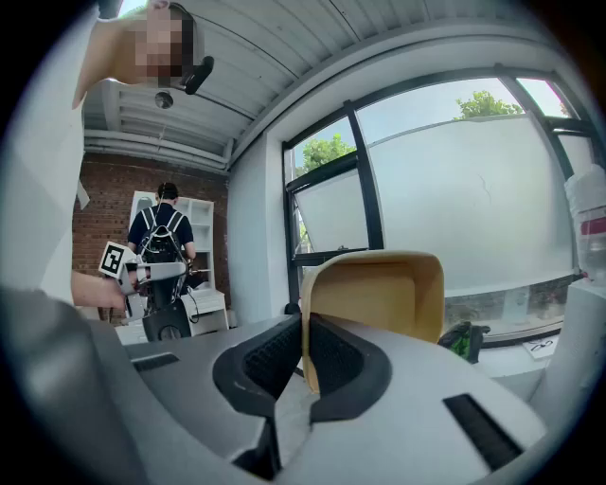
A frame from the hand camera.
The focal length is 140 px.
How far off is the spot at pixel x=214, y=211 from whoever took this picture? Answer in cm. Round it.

The camera is 200 centimeters from the spot at pixel x=214, y=211.

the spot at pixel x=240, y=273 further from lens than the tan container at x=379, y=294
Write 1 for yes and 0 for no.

1

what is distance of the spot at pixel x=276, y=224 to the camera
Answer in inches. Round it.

Somewhere near 58 inches.

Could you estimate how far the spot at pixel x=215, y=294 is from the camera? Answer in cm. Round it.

Around 138 centimeters.

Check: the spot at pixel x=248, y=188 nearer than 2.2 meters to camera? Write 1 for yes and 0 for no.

1

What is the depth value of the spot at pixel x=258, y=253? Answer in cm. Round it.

The depth is 145 centimeters.

